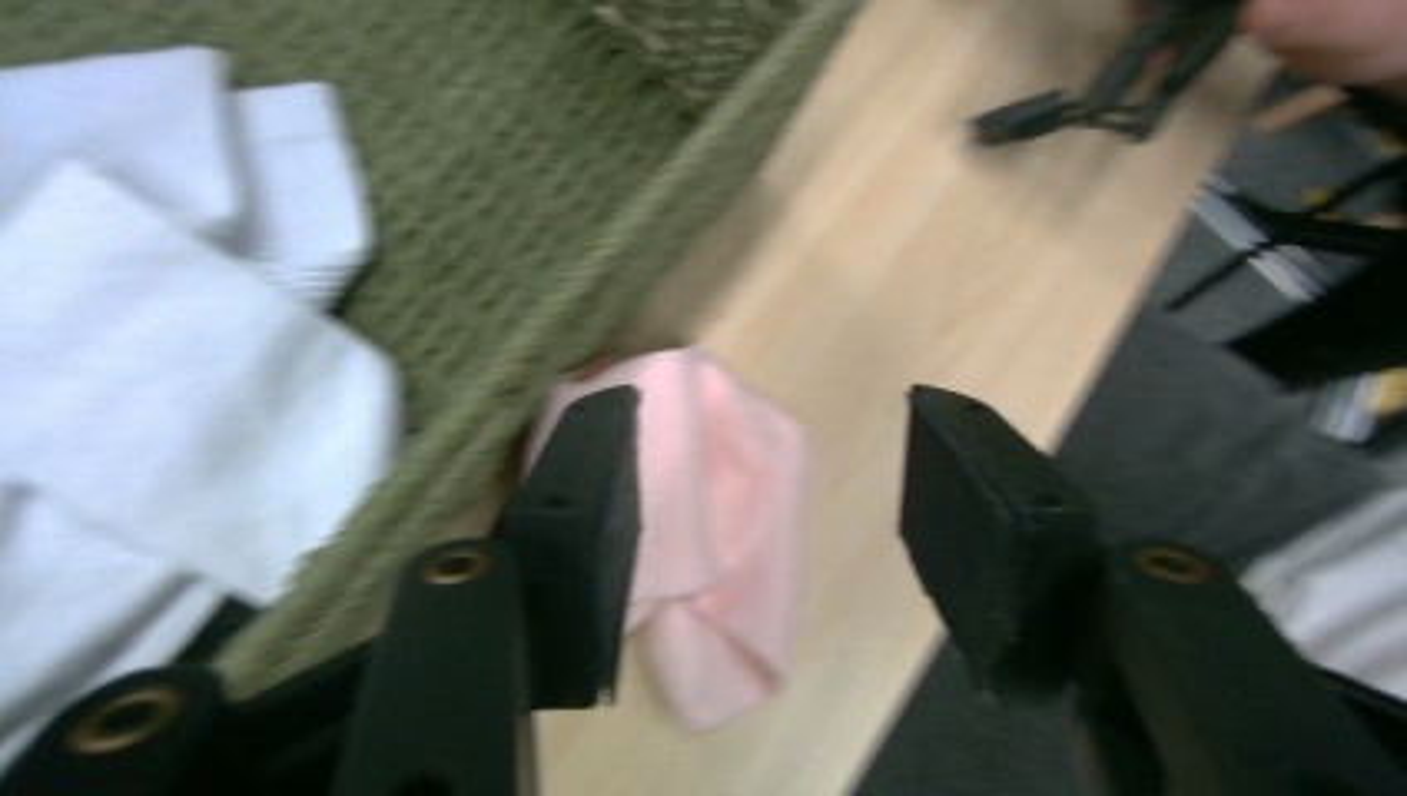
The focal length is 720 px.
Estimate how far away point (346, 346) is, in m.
0.226
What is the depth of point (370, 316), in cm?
24.6
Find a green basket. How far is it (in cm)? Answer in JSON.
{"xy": [549, 250], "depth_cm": 26.6}
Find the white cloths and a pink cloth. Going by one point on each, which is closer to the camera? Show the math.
White cloths: at (170, 379), depth ≈ 20.4 cm
Pink cloth: at (731, 499), depth ≈ 27.7 cm
Comparison: 20.4 < 27.7
Closer: white cloths
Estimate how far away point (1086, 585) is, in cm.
7.2
